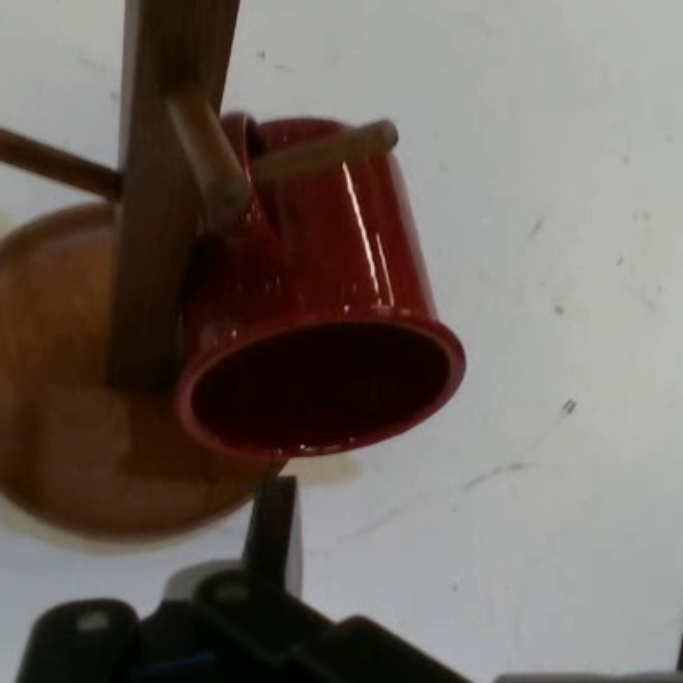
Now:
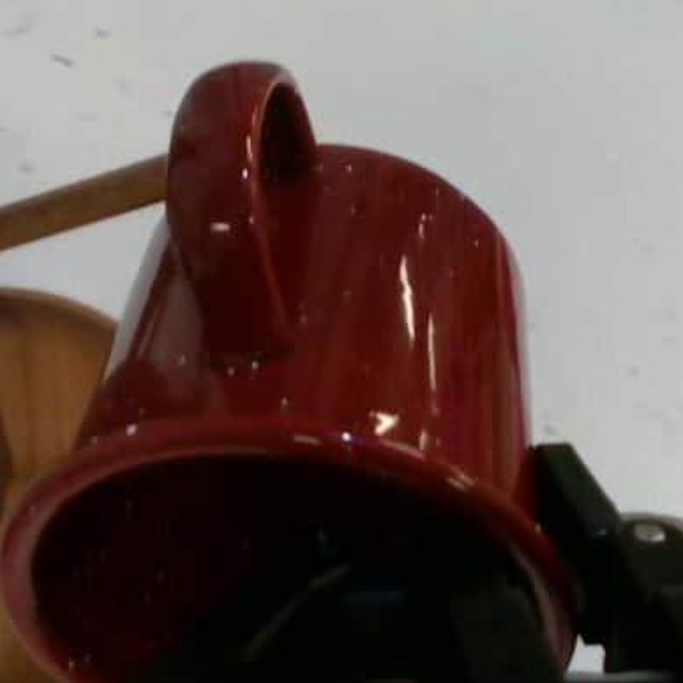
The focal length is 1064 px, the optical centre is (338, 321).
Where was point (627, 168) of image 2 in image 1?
[608, 90]
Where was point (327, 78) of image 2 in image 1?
[357, 12]
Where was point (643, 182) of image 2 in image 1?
[621, 102]
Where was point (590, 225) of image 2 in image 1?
[581, 140]
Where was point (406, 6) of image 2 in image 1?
out of view
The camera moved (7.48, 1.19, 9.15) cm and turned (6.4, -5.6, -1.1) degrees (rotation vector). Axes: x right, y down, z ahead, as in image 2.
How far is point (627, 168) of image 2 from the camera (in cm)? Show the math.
Match in image 1: (608, 90)
Lens distortion: small
Without the rotation = (608, 90) rotated by (-6.4, 5.6, 1.1) degrees = (719, 213)
Shift in x = 719 - 627 = 92 px
Pixels from centre = 719 - 338 = 381 px
Depth = (focal length * move right - pixels from centre * move ahead) / shift = (1064 * 7.48 - 381 * 9.15) / 92 = (7958.72 - 3486.15) / 92 = 4472.57 / 92 = 48.6 cm
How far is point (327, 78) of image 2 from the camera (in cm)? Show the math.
Match in image 1: (357, 12)
Lens distortion: small
Without the rotation = (357, 12) rotated by (-6.4, 5.6, 1.1) degrees = (465, 137)
Shift in x = 465 - 327 = 138 px
Pixels from centre = 465 - 338 = 127 px
Depth = (focal length * move right - pixels from centre * move ahead) / shift = (1064 * 7.48 - 127 * 9.15) / 138 = (7958.72 - 1162.05) / 138 = 6796.67 / 138 = 49.3 cm
